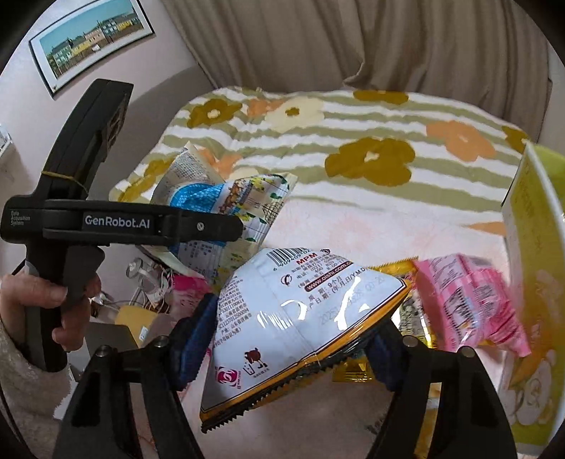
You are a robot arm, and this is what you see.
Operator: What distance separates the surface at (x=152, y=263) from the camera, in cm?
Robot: about 112.0 cm
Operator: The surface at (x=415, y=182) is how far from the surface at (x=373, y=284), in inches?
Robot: about 21.5 in
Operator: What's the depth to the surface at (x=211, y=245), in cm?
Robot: about 14.5 cm
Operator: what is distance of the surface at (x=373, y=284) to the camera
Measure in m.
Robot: about 0.091 m
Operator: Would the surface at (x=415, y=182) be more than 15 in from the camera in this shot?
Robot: yes
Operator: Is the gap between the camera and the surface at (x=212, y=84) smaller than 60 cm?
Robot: no
